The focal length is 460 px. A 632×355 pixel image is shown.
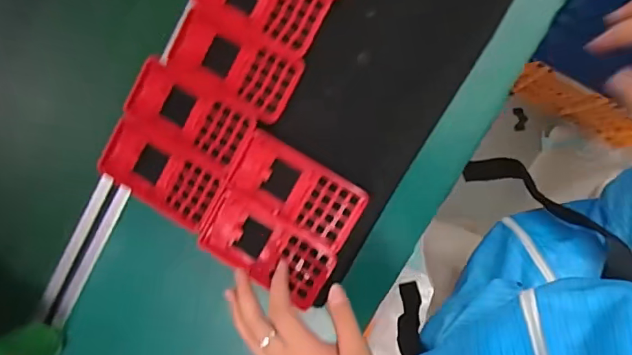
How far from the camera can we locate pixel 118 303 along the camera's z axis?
606 millimetres

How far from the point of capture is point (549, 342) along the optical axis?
203mm

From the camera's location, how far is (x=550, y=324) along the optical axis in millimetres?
212

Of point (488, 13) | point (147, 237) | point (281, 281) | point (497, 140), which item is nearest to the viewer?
point (281, 281)

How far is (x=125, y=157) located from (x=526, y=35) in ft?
1.32

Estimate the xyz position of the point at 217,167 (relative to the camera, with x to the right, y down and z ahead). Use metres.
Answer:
(-0.095, -0.010, 0.444)

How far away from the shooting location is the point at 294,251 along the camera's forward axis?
16.91 inches

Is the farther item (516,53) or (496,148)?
(496,148)

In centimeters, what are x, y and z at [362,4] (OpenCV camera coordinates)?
(4.2, -15.4, 41.3)

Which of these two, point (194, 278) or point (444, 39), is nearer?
point (444, 39)

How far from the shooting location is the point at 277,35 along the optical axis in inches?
16.61

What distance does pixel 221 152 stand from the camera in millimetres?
441

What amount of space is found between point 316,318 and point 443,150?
0.20 metres

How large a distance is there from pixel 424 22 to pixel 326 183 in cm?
17.2

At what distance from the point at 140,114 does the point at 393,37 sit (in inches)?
9.75

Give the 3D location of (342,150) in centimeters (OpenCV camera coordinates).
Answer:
(2.5, -2.5, 43.8)

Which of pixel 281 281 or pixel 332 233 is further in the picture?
pixel 332 233

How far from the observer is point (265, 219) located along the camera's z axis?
0.43m

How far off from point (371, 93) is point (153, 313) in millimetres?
469

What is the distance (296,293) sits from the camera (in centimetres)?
43.3

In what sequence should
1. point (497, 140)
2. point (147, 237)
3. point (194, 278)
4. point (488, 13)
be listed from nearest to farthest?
point (488, 13)
point (147, 237)
point (194, 278)
point (497, 140)

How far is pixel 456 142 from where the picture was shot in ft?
1.51

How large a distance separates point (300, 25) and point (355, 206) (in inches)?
6.78
